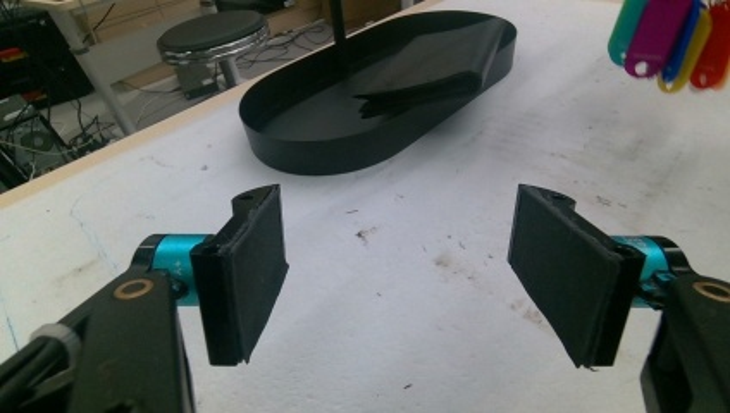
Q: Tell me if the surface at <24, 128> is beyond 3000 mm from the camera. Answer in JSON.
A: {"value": false}
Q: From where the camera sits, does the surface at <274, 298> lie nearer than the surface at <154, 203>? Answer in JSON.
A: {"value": true}
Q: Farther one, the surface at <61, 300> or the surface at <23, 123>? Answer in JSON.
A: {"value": "surface at <23, 123>"}
